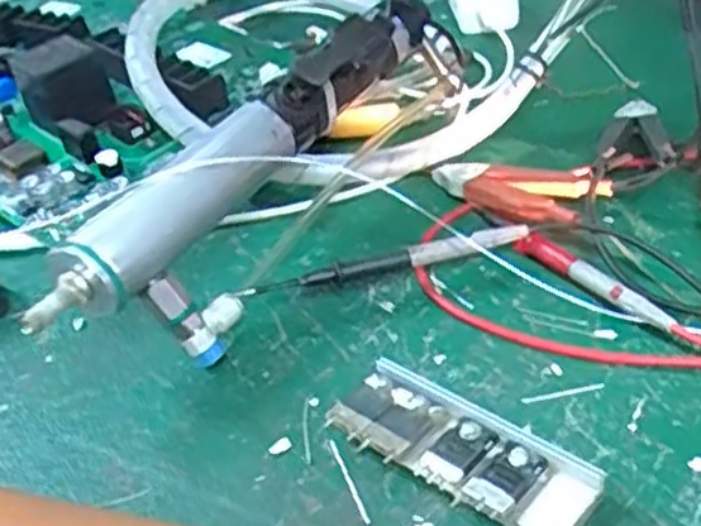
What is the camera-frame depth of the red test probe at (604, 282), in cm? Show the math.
Opposite edges: (523, 239), (675, 326)
Actual span across the line of sight ≈ 7.5 cm
Span in pixels = sqrt((675 - 523)^2 + (326 - 239)^2) = 175 px
Focal length ≈ 890 px
Depth = focal length * actual span / span in pixels = 890 * 7.5 / 175 = 38.1 cm
